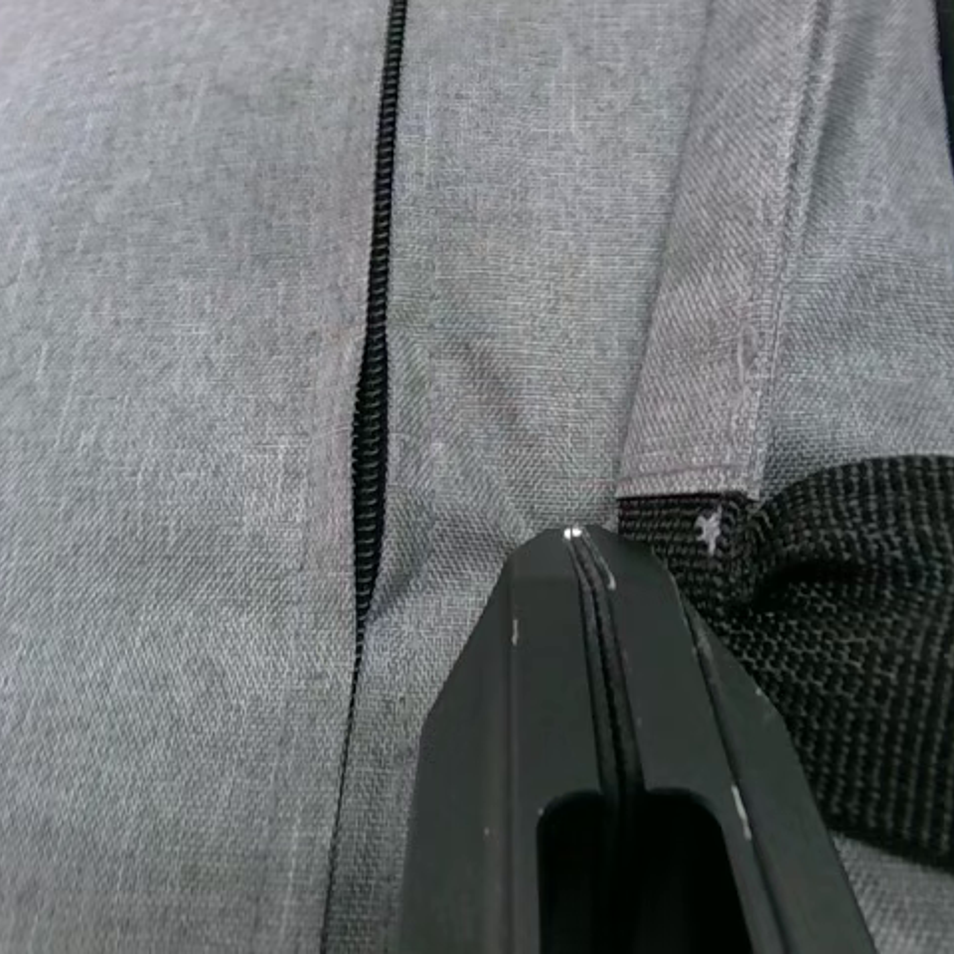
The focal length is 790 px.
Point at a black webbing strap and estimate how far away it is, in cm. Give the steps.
Position in the image: (895, 635)
Opposite edges: (877, 460), (877, 845)
Size in pixels = 845 - 460 = 385 px
True size ~ 4.0 cm
Depth = focal length * true size / size in pixels = 790 * 4.0 / 385 = 8.2 cm
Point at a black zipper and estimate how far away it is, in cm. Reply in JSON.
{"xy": [378, 398], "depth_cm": 10.7}
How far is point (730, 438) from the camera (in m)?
0.091
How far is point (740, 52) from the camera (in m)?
0.110
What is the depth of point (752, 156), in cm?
10.2
